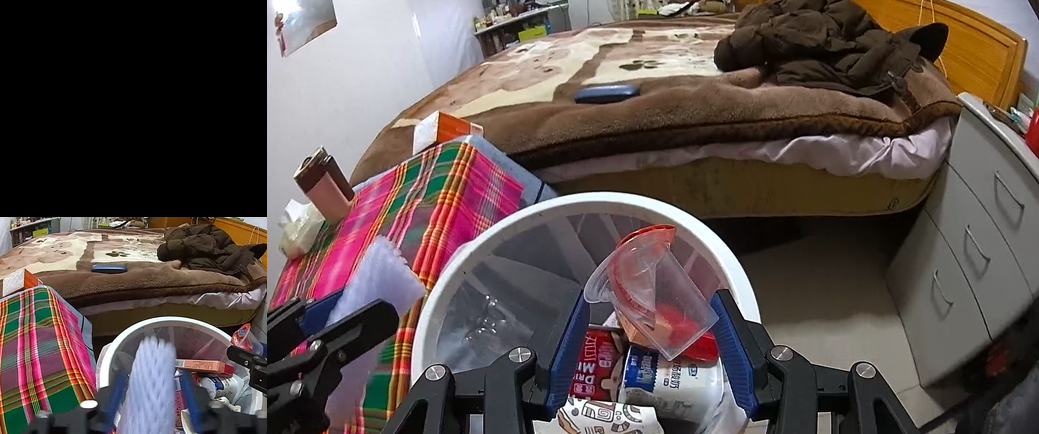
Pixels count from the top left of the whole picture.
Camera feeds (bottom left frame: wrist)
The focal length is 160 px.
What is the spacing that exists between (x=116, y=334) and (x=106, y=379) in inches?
16.67

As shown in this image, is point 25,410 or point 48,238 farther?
point 48,238

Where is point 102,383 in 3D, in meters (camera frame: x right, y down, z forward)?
(-0.039, 0.068, 0.180)

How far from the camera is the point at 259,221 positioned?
0.815 meters

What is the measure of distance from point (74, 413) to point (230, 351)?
17.2 centimetres

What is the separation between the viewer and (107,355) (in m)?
0.214

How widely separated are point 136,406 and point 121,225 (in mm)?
2372

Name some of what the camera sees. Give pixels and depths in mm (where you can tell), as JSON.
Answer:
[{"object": "white waste bin", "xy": [112, 351], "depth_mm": 220}, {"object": "white foam fruit net", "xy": [146, 403]}, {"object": "cup", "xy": [243, 338], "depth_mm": 165}, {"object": "bed", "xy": [128, 270]}]

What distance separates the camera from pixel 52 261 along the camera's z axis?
0.687m

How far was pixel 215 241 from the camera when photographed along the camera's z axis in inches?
28.39

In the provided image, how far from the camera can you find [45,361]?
0.200 m

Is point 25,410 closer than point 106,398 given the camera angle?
No

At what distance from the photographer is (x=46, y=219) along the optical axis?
1.601 m

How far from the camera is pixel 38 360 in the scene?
0.651ft

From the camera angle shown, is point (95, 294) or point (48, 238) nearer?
point (95, 294)

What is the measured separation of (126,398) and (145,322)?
0.623ft

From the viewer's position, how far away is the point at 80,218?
1999mm

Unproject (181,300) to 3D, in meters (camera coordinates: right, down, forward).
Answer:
(0.179, -0.095, 0.577)
